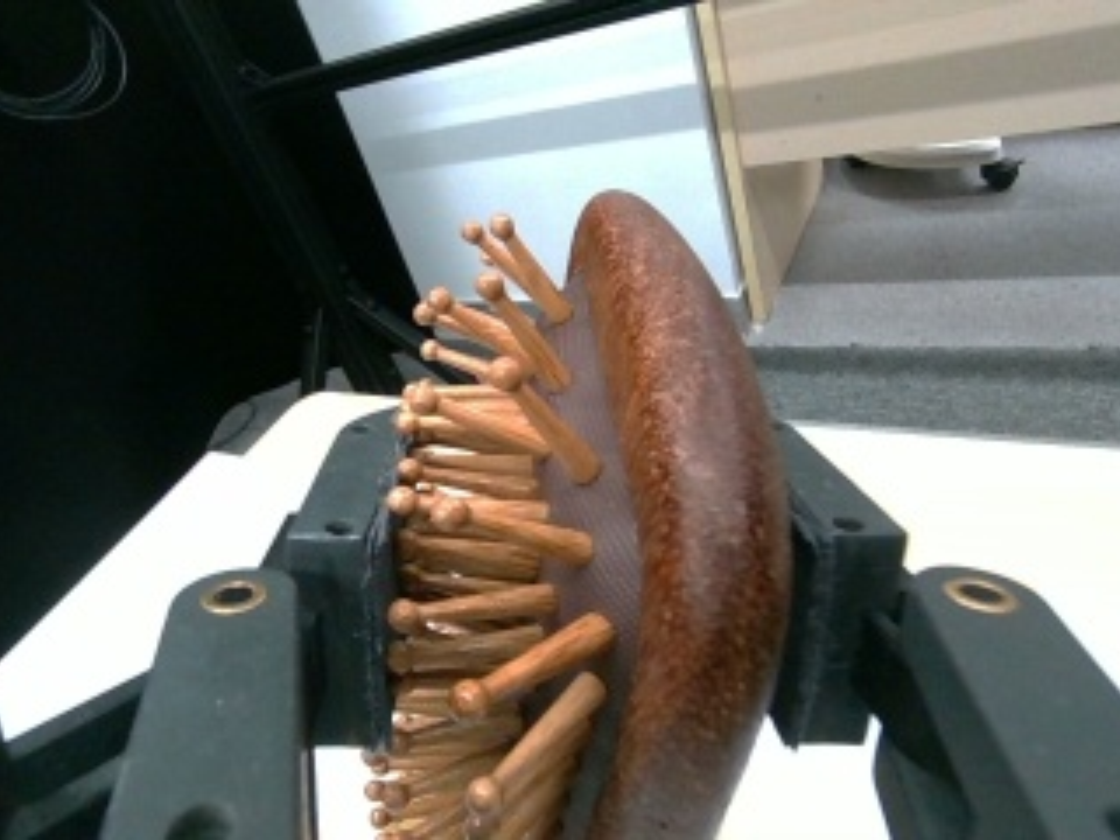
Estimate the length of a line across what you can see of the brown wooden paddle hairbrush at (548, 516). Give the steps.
Physical span ≈ 4.3 cm
Edges: (389, 506), (784, 533)
Span in pixels = √((784 - 389)² + (533 - 506)²) = 396 px
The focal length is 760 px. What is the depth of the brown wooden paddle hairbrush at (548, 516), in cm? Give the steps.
Distance from the camera = focal length · physical span / span in pixels = 760 · 4.3 / 396 = 8.3 cm
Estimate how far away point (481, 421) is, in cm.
10.4
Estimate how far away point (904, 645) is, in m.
0.07
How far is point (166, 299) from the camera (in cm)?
140.9
